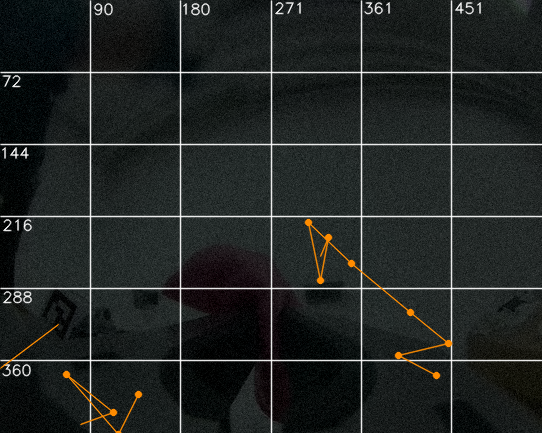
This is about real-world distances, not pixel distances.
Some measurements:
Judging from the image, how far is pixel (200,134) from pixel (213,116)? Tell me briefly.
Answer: About 7.7 inches, straight-line.
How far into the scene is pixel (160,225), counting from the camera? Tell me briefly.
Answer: Depth: 43.0 inches.
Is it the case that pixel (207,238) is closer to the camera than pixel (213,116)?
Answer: yes
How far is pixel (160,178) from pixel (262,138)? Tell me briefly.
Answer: Somewhere around 37.2 inches.
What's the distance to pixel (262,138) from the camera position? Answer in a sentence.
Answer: That's 45.1 inches.
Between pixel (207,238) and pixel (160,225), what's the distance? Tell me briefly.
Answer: Just about 18.1 inches.
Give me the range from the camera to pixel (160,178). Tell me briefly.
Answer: Somewhere near 50.6 inches.
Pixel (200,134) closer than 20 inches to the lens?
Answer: no
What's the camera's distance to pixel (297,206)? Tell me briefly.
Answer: 35.5 inches from the camera.
